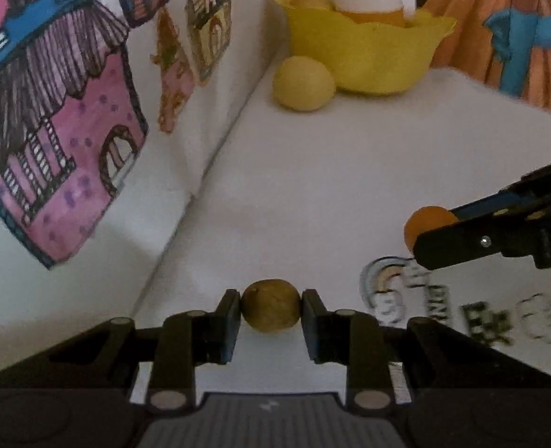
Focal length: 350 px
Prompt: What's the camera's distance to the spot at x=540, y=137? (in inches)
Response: 13.8 in.

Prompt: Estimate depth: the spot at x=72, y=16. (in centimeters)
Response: 8.1 cm.

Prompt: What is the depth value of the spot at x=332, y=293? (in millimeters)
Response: 194 mm.

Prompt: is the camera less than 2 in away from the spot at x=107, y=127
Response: No.

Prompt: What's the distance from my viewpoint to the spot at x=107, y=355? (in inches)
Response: 3.0 in.

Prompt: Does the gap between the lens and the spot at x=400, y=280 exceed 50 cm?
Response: No.

